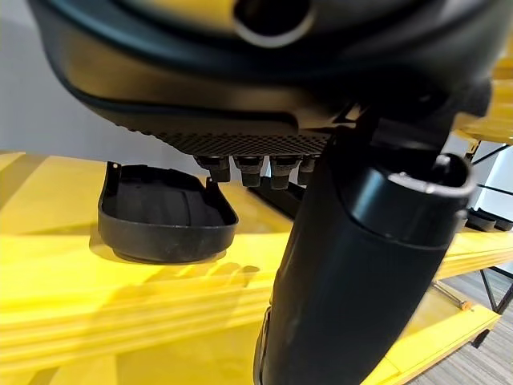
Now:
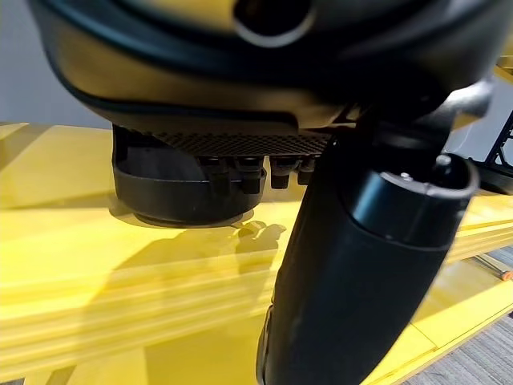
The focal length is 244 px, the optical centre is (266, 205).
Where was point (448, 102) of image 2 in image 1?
moved
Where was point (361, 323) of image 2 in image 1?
on the gripper
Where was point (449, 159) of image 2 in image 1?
on the gripper
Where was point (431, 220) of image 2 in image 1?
on the gripper
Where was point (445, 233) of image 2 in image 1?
on the gripper
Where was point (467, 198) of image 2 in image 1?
on the gripper
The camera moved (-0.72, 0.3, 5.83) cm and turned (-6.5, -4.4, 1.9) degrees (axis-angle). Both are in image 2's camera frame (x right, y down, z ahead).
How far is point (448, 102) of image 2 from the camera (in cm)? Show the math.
Match in image 1: it moved, so can't triangulate
Depth ≈ 5.3 cm
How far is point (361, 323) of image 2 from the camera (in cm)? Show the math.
Match in image 1: it moves with the camera, so can't triangulate
Depth ≈ 6.6 cm
